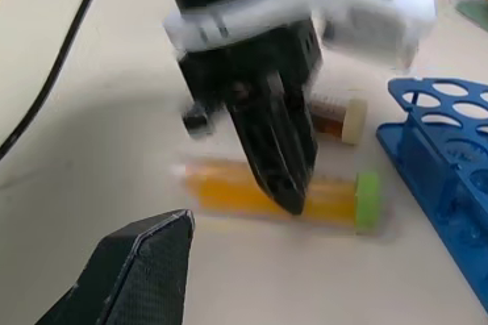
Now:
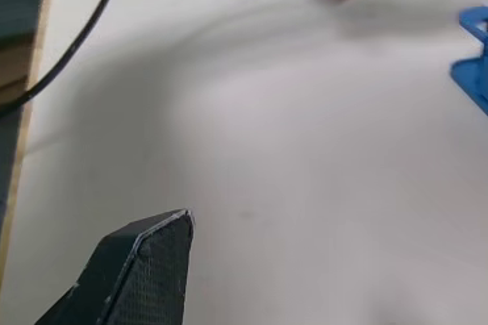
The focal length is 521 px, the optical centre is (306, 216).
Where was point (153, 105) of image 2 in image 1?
[89, 121]
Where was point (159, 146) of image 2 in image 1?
[88, 162]
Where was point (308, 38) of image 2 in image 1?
hidden
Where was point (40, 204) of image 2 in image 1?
out of view
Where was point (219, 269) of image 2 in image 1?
hidden
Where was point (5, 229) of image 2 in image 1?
out of view
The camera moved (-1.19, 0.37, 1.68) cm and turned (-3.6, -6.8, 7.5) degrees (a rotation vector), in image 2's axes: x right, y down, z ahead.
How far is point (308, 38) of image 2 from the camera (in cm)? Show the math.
Same point in image 1: hidden, so can't triangulate
Depth by eye ≈ 41.7 cm
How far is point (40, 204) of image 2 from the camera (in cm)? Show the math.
Same point in image 1: out of view, so can't triangulate
Depth by eye ≈ 28.5 cm
